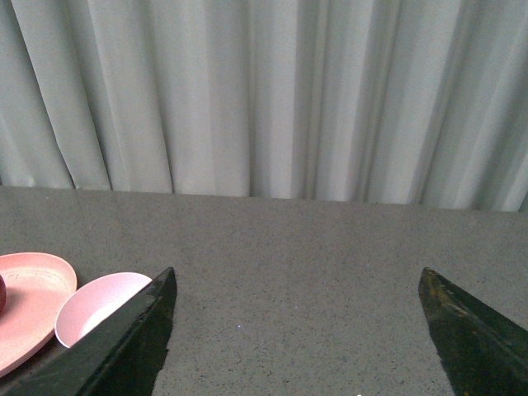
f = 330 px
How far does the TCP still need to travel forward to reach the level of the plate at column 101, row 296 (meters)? It's 0.245m.
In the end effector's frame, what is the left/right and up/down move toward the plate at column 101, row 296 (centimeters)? Move 23.1cm left and 26.6cm down.
